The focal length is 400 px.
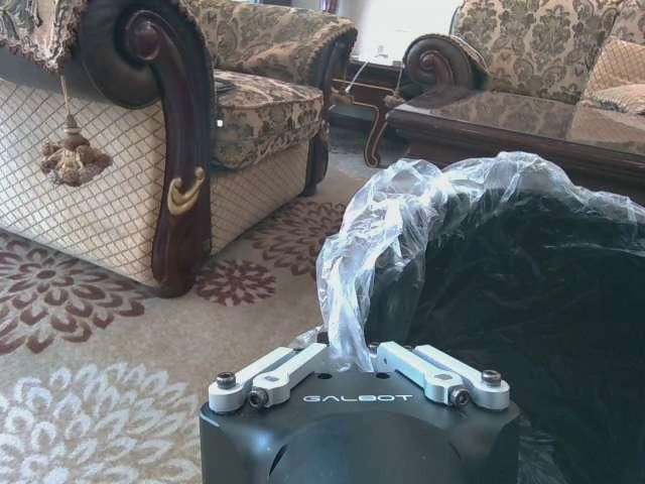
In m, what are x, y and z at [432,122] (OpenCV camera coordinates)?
(0.181, -0.210, 0.662)

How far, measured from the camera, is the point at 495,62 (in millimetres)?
2099

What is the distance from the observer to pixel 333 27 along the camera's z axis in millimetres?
1333

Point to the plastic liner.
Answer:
(403, 227)

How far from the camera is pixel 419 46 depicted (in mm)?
1721

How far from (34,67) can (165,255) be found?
0.402 m

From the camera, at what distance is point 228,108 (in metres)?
0.896

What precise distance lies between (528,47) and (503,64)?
0.440 ft

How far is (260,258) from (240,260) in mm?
59

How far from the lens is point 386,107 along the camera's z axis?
76.30 inches

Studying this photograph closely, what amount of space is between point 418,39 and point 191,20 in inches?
51.58

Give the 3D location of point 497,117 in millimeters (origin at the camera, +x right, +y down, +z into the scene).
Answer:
(328, -248, 749)

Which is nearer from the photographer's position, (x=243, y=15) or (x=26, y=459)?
(x=26, y=459)

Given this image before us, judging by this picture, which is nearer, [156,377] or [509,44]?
[156,377]

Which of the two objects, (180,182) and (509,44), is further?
(509,44)

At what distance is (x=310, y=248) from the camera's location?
1261 millimetres

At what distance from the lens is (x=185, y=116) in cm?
78.7

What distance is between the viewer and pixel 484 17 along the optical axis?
2.077 m
